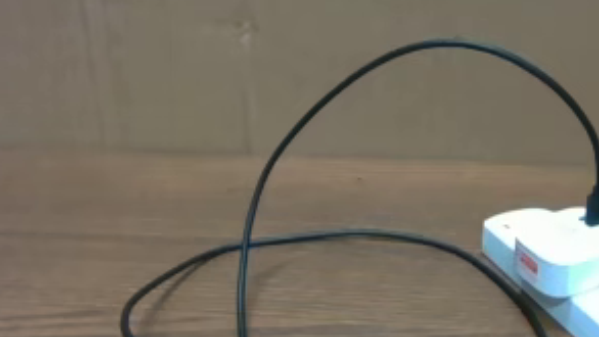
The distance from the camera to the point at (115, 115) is 0.675 m.
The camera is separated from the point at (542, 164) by 0.602 m.
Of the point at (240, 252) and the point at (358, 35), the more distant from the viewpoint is the point at (358, 35).
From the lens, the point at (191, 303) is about 0.439 m away.
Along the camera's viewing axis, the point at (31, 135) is 0.702 m out.
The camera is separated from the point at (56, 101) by 0.681 m.
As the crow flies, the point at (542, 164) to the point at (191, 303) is 0.351 m.
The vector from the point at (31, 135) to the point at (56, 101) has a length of 0.050 m.
